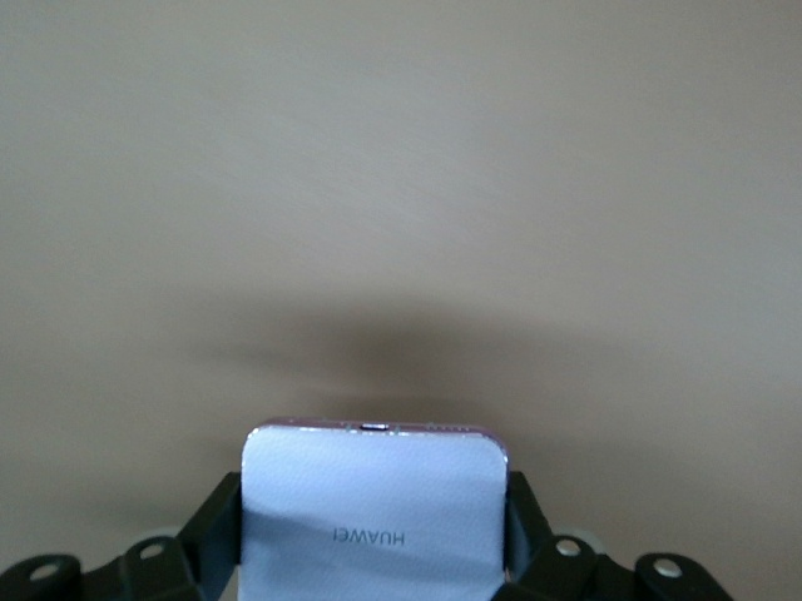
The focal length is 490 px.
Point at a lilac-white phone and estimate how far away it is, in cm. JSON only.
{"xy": [364, 512], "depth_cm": 12.9}
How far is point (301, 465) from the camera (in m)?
0.13
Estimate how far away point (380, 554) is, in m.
0.13
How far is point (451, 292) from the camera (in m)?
0.21
